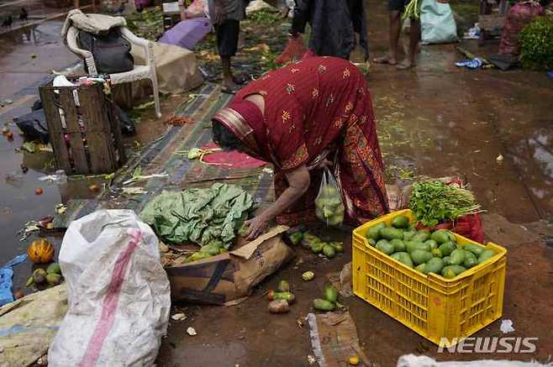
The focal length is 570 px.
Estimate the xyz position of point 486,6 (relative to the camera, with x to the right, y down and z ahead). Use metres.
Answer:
(3.79, -3.21, 10.34)

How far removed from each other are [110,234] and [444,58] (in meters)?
7.06

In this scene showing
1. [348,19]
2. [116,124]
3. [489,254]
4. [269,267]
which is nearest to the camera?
[489,254]

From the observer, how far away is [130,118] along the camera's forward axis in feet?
21.9

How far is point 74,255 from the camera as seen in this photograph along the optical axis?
2.90m

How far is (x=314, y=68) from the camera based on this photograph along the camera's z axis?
11.7 feet

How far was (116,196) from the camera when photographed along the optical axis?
487 cm

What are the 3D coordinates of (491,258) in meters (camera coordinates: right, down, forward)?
(1.10, 0.38, 2.92)

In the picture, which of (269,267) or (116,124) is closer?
(269,267)

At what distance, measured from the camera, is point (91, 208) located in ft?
15.1

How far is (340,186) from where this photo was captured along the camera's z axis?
13.1 feet

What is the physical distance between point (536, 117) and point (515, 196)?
2077 mm

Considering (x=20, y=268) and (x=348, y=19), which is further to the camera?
(x=348, y=19)

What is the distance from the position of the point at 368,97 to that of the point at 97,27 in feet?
12.2

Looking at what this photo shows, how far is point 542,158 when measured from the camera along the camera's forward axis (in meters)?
5.22

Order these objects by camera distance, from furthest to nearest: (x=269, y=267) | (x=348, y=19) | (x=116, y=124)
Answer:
(x=348, y=19)
(x=116, y=124)
(x=269, y=267)

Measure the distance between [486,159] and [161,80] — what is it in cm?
414

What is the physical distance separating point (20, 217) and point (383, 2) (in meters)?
11.5

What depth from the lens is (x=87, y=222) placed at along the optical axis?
10.2ft

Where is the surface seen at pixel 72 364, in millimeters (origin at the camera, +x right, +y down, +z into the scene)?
(-941, 838, 2639)

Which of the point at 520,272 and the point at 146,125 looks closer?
the point at 520,272

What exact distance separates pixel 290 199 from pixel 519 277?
4.90 ft

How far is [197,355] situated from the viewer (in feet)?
10.0
